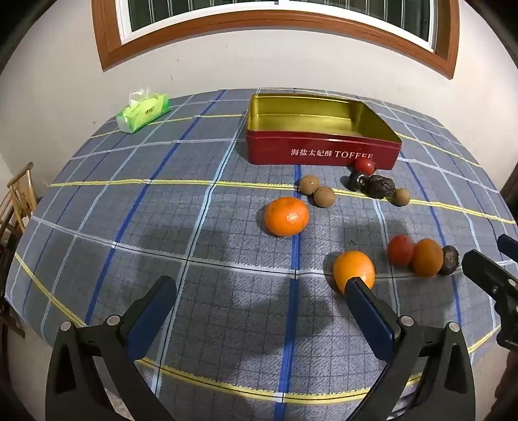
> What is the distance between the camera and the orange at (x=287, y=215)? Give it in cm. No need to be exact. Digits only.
18
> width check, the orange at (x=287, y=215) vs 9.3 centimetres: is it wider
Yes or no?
no
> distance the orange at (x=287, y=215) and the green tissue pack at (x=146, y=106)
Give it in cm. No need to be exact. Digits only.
46
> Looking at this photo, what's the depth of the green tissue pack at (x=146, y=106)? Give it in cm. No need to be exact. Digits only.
38
